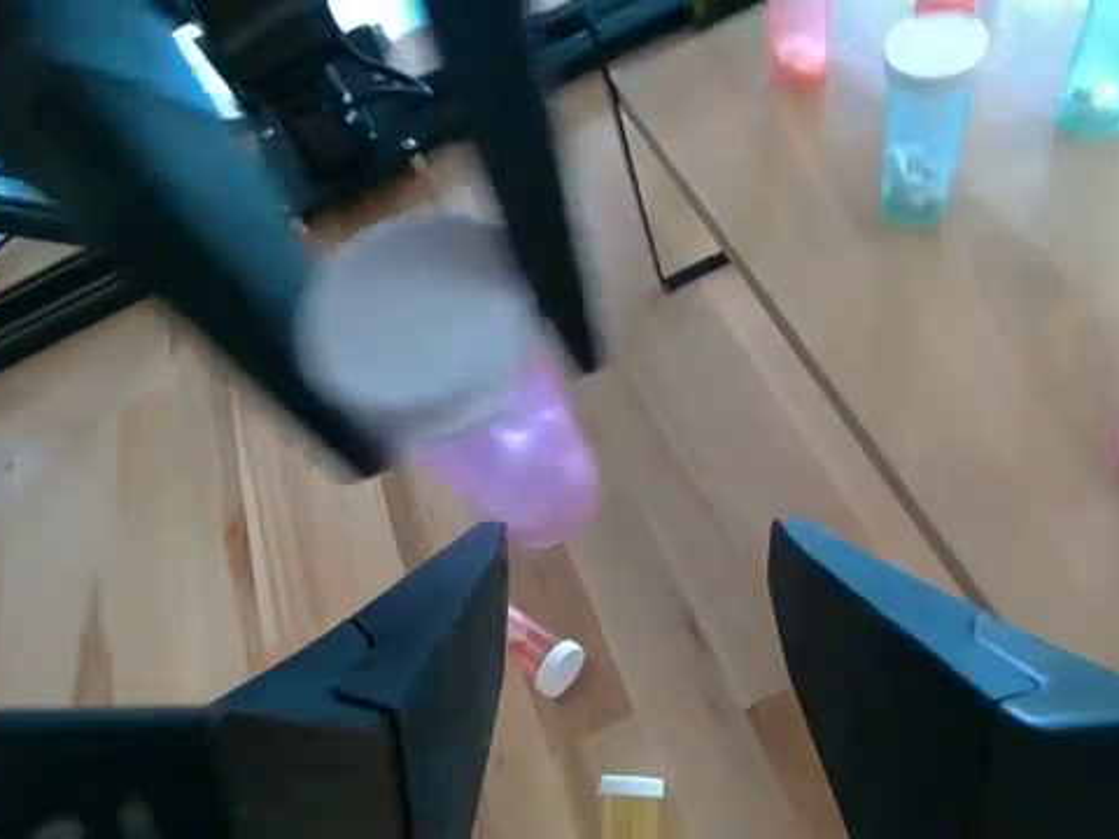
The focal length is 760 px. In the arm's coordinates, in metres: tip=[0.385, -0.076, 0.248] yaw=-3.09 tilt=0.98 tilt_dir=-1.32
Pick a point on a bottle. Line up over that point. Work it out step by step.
Bottle: pixel (483, 432)
Spot straight below the gripper: (778, 794)
Error right in the picture ~ -0.018 m
Error up in the picture ~ 0.009 m
Picture right, in the arm's axes = (cos(yaw), sin(yaw)) = (cos(-3.09), sin(-3.09)) = (-0.999, -0.052)
Picture up, in the arm's axes = (-sin(yaw), cos(yaw)) = (0.052, -0.999)
Move = error right * picture right + error up * picture up = -0.018 * (-0.999, -0.052) + 0.009 * (0.052, -0.999) = (0.018, -0.008) m
Goal = tip + move = (0.385, -0.076) + (0.018, -0.008) = (0.403, -0.084) m
Length of the move = sqrt(0.018**2 + (-0.008)**2) = 0.01970 m
Lined up before the move (within 0.02 m)? 0.01970 < 0.02, so yes
